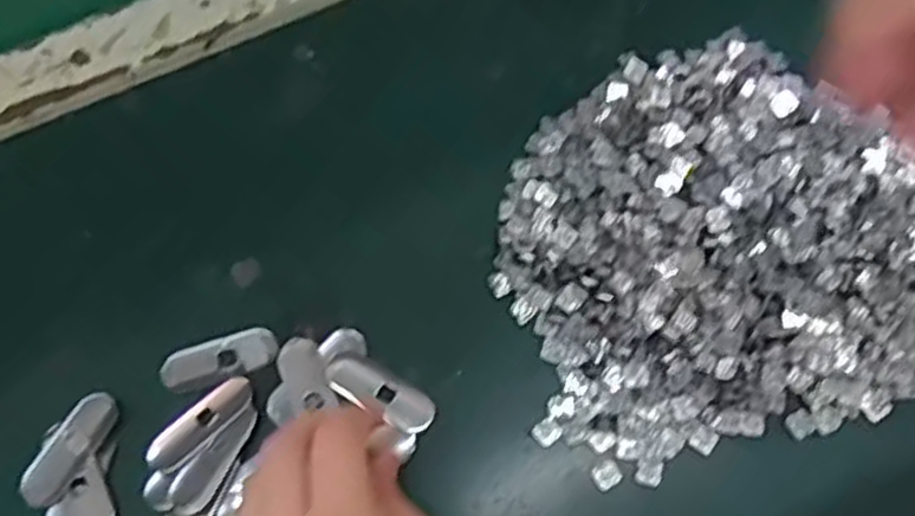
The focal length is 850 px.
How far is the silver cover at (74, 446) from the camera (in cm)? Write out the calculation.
Endpoints: (91, 393), (91, 515)
Actual span ≈ 5.2 cm
Span in pixels = 515 − 393 = 122 px
Distance from the camera = focal length × actual span / span in pixels = 850 × 5.2 / 122 = 36.2 cm
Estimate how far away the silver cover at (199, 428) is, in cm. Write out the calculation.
Endpoints: (147, 463), (249, 383)
Actual span ≈ 5.5 cm
Span in pixels = √((249 − 147)² + (463 − 383)²) = 130 px
Distance from the camera = focal length × actual span / span in pixels = 850 × 5.5 / 130 = 36.0 cm
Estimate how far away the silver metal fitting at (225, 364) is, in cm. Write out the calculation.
Endpoints: (160, 379), (277, 341)
Actual span ≈ 5.4 cm
Span in pixels = √((277 − 160)² + (379 − 341)²) = 123 px
Distance from the camera = focal length × actual span / span in pixels = 850 × 5.4 / 123 = 37.3 cm
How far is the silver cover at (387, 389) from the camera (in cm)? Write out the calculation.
Endpoints: (329, 362), (430, 425)
Actual span ≈ 5.2 cm
Span in pixels = √((430 − 329)² + (425 − 362)²) = 119 px
Distance from the camera = focal length × actual span / span in pixels = 850 × 5.2 / 119 = 37.1 cm
